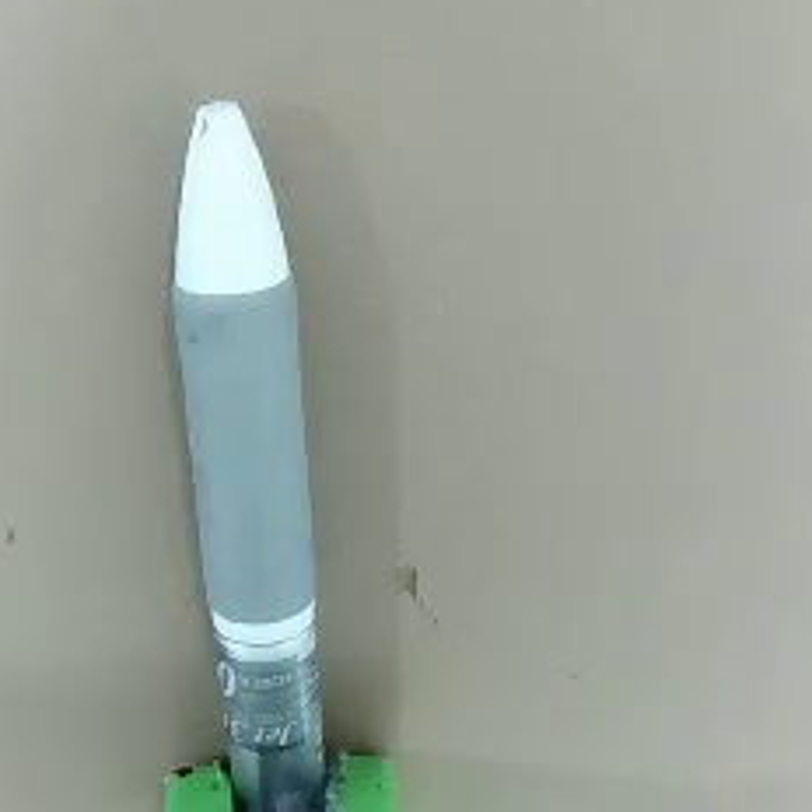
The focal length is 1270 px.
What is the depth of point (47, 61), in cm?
10.9
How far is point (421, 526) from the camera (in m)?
0.13
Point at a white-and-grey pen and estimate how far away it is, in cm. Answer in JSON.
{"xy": [236, 295], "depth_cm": 10.8}
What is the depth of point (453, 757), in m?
0.15
